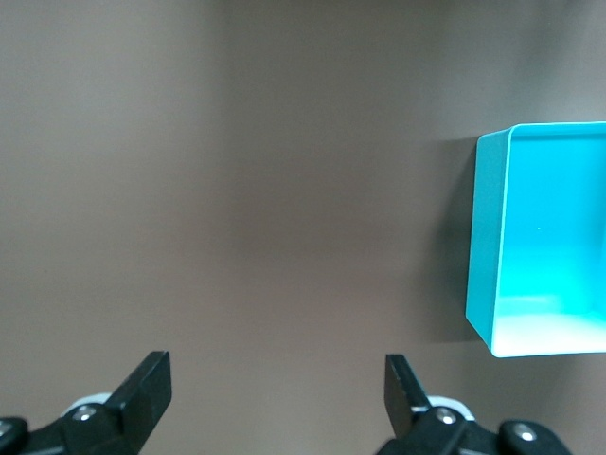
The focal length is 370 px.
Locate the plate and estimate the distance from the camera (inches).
The camera can't see the plate from here.

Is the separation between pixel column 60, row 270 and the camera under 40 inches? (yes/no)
yes

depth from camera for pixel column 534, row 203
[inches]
The depth is 22.9 inches.

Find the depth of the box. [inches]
Approximately 20.7 inches.

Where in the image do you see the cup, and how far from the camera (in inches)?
The camera can't see the cup from here.

